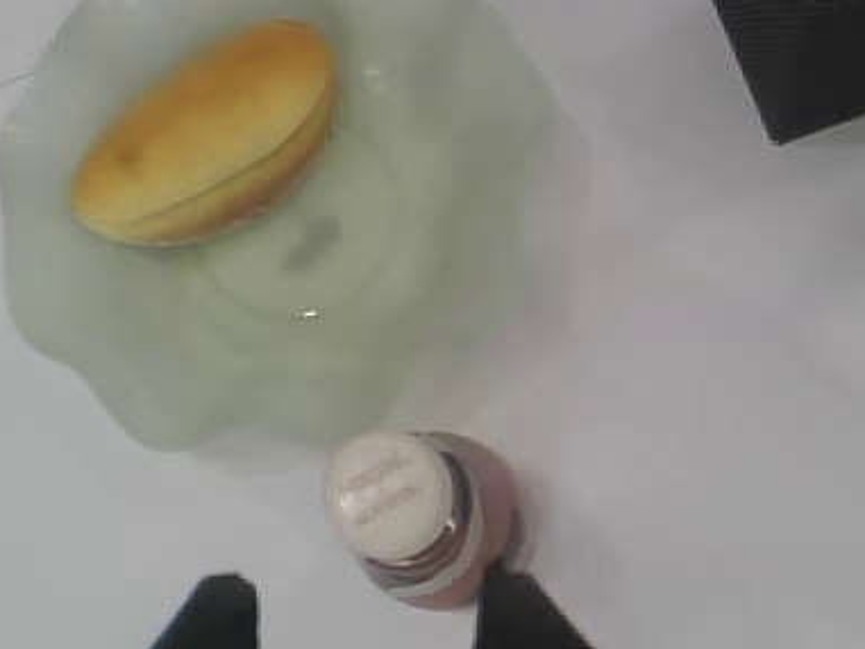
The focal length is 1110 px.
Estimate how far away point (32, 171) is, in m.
0.45
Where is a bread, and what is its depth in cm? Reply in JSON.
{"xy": [230, 130], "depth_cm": 42.3}
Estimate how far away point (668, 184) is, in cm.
44.3
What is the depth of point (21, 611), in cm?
46.9
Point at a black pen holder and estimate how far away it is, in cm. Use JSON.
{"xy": [859, 51], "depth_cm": 37.3}
